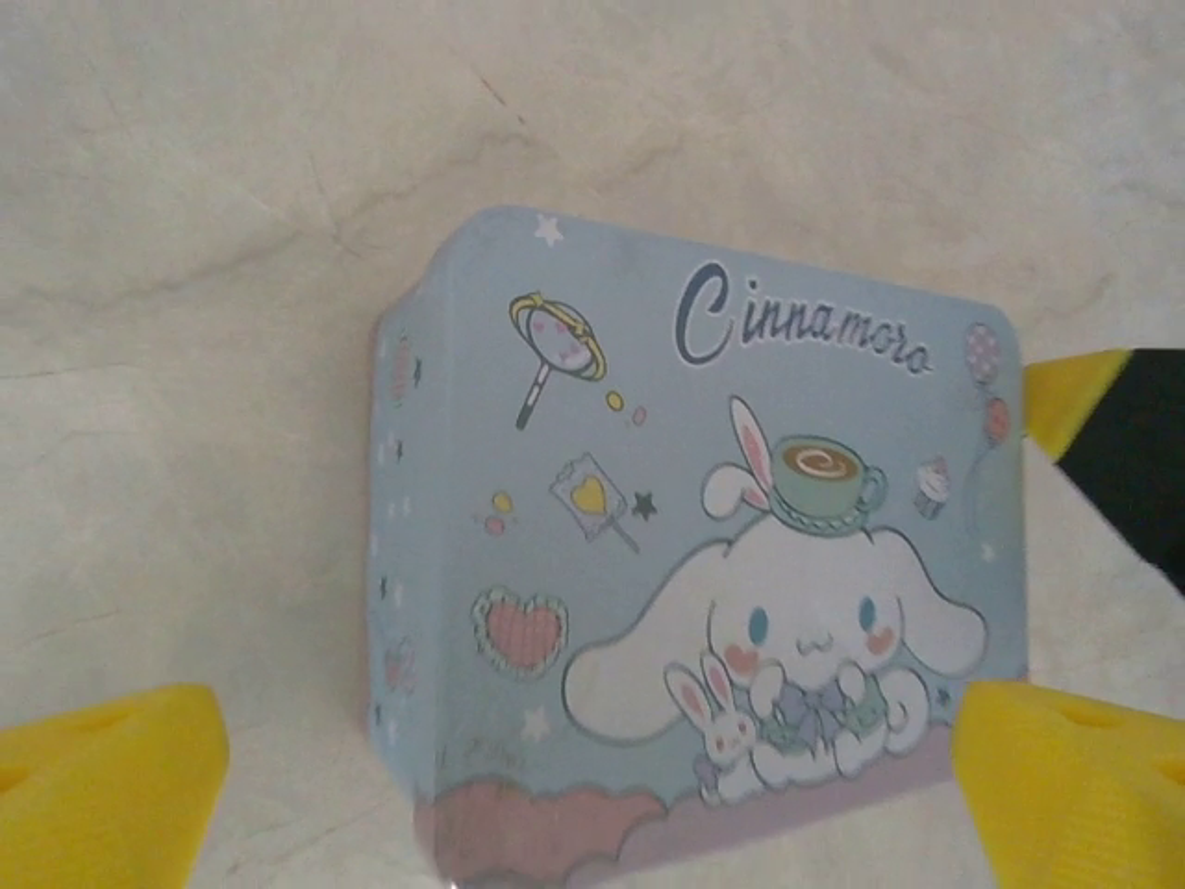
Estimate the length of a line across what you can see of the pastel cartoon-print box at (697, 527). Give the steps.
Real span ≈ 12.6 cm
Edges: (697, 245), (697, 851)
Apparent span = 851 - 245 = 606 px
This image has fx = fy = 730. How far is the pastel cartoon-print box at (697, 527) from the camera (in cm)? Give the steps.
Depth = focal length * real span / apparent span = 730 * 12.6 / 606 = 15.2 cm
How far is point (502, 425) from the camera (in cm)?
13.2
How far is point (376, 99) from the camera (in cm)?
20.1
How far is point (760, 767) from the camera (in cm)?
15.7
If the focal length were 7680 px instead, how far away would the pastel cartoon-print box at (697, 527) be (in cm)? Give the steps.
Depth = focal length * real span / apparent span = 7680 * 12.6 / 606 = 159.7 cm
